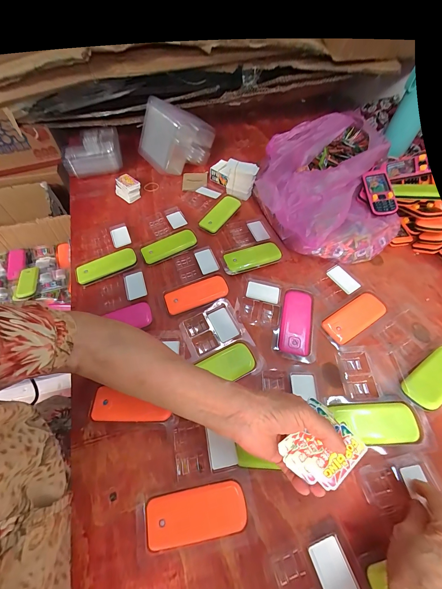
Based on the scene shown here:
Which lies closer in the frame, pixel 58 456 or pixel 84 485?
pixel 58 456

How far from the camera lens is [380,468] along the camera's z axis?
0.928 feet

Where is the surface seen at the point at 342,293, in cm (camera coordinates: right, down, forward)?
(20.8, -0.2, 42.2)

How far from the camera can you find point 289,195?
0.409 metres

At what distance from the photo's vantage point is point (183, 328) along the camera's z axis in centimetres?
38.6

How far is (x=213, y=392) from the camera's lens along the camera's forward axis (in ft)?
0.803

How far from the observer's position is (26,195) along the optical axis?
1.167 meters

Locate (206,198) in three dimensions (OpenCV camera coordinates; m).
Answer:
(-0.032, -0.213, 0.546)

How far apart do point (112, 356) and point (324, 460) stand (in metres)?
0.236

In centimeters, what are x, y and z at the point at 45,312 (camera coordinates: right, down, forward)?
(-16.8, 1.7, 23.6)

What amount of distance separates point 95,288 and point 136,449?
26.4cm

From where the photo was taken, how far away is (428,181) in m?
0.478

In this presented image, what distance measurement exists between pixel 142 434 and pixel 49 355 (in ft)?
0.535

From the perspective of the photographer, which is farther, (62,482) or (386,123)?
(386,123)

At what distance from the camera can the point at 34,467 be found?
0.698 feet

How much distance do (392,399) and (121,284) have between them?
0.440m

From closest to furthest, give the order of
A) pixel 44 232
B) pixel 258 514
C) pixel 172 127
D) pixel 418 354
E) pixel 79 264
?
pixel 258 514 < pixel 418 354 < pixel 79 264 < pixel 172 127 < pixel 44 232

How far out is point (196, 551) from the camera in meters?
0.260

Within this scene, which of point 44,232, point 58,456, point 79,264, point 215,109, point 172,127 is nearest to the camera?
point 58,456

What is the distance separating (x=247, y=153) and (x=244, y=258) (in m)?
0.417

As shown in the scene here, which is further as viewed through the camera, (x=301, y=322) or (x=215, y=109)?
(x=215, y=109)

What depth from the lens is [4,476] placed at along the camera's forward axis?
0.187 metres

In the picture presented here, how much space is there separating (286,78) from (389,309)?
1.883 ft
